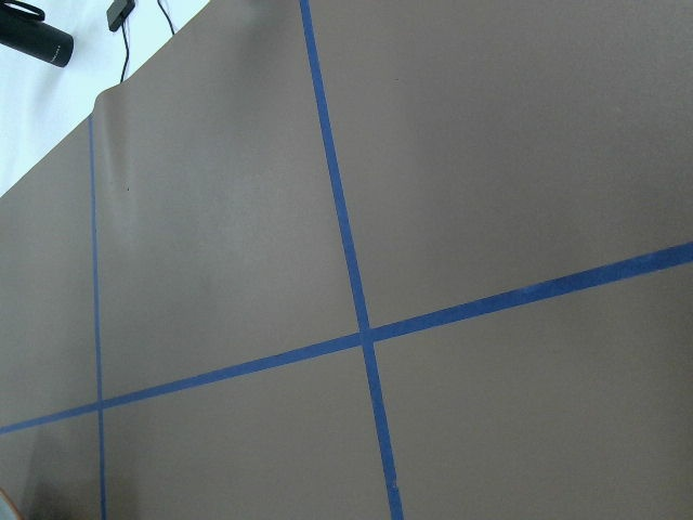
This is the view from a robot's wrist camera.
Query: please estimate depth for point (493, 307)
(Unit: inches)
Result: 12.6 in
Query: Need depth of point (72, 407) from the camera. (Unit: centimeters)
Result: 64.1 cm
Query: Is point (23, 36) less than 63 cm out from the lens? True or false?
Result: false
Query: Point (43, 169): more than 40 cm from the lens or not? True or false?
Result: true
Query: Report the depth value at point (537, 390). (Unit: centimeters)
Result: 29.7 cm
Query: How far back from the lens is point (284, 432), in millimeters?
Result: 415 mm
